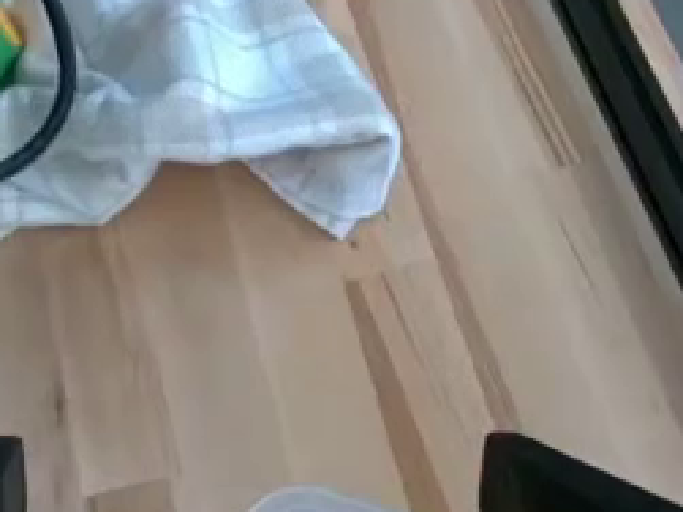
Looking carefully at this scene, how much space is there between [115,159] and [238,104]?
0.058 meters

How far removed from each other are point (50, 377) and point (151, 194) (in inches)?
4.01

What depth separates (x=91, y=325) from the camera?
399 mm

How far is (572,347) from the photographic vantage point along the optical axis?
1.335 feet

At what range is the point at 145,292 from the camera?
40.7cm

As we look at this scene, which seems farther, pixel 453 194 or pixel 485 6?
pixel 485 6

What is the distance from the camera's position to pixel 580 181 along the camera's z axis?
1.442 feet

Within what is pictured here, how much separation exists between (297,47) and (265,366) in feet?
0.483

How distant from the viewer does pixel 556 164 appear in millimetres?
442

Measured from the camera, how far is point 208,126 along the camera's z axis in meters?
0.369

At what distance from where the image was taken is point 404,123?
17.63 inches

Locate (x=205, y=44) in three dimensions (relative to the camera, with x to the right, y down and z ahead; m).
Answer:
(-0.060, -0.091, 0.386)

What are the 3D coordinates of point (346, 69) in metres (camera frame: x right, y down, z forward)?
(0.000, -0.083, 0.411)

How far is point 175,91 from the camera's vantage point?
0.368m

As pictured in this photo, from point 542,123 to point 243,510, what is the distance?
231 millimetres

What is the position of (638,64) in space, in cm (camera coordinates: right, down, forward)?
(13.5, -8.9, 45.3)

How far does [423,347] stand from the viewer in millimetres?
403

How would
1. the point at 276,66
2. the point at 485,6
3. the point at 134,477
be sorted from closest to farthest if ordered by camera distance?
the point at 134,477
the point at 276,66
the point at 485,6

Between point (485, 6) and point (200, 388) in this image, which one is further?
point (485, 6)

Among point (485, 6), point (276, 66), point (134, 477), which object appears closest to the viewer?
point (134, 477)

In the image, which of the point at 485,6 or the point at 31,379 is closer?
the point at 31,379

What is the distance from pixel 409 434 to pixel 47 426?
16.0cm

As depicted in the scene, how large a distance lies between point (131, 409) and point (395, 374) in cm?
11.8
